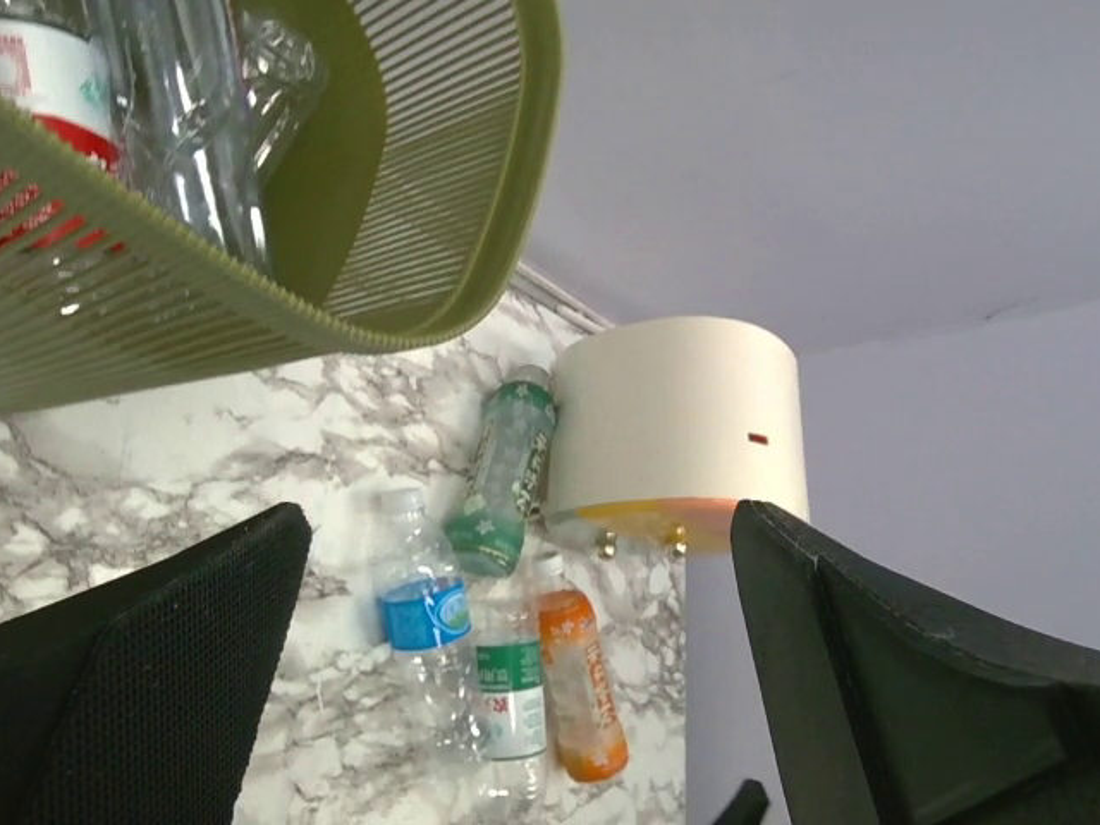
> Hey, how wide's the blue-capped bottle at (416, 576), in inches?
Roughly 2.5 in.
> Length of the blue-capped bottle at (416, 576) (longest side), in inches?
Roughly 8.7 in.
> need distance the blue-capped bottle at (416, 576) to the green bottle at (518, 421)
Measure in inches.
Roughly 6.8 in.
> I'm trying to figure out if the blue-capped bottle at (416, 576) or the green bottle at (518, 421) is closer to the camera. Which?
The blue-capped bottle.
